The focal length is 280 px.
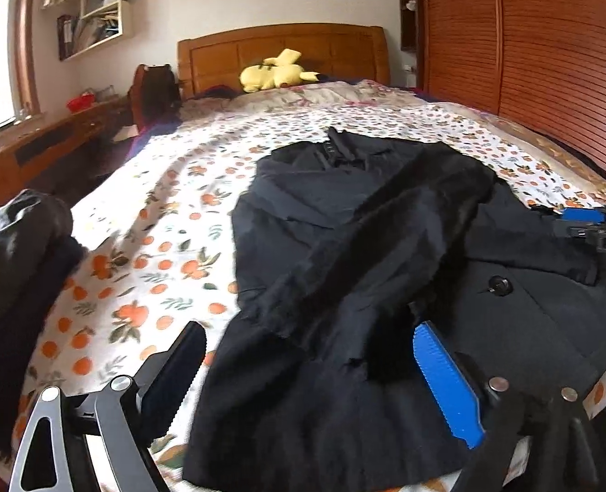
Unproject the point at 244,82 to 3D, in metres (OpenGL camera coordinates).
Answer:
(-0.371, 1.019, -1.515)

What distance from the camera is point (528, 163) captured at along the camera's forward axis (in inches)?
20.53

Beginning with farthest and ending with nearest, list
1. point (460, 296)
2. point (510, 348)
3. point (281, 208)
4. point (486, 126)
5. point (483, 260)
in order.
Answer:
point (486, 126) → point (281, 208) → point (483, 260) → point (460, 296) → point (510, 348)

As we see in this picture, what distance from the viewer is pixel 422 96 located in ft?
4.565

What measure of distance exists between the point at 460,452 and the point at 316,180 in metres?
0.404

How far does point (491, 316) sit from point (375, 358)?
0.119 meters

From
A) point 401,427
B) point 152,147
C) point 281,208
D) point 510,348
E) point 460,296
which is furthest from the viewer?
point 152,147

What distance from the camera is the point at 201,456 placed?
108 mm

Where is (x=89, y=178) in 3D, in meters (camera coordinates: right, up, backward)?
(-0.993, 0.315, -1.002)

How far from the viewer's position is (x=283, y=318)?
0.200m

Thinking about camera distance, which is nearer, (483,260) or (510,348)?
(510,348)

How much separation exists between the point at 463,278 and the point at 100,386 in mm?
344

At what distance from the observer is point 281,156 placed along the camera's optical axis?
0.557 meters

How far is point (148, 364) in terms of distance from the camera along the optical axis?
74 mm

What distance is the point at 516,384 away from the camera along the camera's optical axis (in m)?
0.133

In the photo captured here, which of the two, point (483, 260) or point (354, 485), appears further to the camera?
point (483, 260)

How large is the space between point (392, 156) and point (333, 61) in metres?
1.579

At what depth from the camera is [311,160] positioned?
1.776 ft

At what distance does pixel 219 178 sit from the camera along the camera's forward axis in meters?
0.525

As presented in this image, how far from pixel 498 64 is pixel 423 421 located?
142.7cm

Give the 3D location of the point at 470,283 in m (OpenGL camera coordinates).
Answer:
(0.159, -0.036, -0.233)

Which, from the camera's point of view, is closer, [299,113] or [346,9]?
[299,113]

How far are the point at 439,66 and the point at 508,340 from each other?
5.771 feet
